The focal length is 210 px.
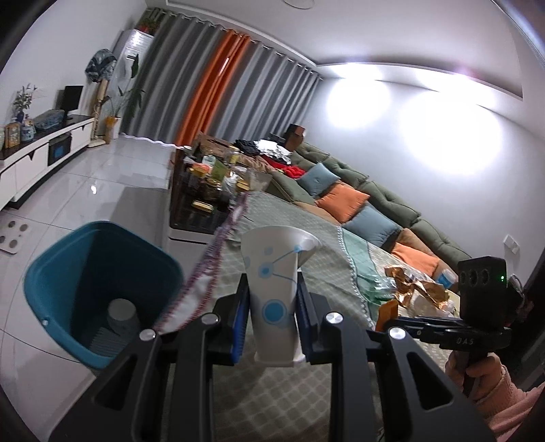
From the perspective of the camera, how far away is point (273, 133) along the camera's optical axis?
364.5cm

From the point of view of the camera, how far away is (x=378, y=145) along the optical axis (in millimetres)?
2234

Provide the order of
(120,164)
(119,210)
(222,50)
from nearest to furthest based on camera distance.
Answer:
(119,210)
(120,164)
(222,50)

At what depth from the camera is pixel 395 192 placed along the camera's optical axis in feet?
6.47

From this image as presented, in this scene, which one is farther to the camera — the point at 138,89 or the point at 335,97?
the point at 335,97

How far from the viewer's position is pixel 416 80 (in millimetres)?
1594

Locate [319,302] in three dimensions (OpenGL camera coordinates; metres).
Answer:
(0.022, -0.037, -0.096)

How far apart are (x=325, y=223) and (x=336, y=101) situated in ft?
11.12

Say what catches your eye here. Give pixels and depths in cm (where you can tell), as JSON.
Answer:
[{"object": "cluttered low table", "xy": [211, 183], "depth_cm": 101.4}, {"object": "white TV cabinet", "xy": [38, 153]}, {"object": "teal bin", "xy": [99, 289], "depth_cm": 25.7}]

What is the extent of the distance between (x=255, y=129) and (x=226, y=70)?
49.33 inches

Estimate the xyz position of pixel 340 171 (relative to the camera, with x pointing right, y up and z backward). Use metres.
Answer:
(0.792, 0.647, -2.338)

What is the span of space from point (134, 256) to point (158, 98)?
3452 mm

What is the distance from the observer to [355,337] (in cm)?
6.7

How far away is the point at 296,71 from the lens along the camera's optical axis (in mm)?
3082

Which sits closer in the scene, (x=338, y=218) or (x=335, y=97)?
(x=338, y=218)

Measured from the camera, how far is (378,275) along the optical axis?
399 mm

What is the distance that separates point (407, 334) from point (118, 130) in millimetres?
3553

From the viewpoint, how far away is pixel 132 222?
1205 mm
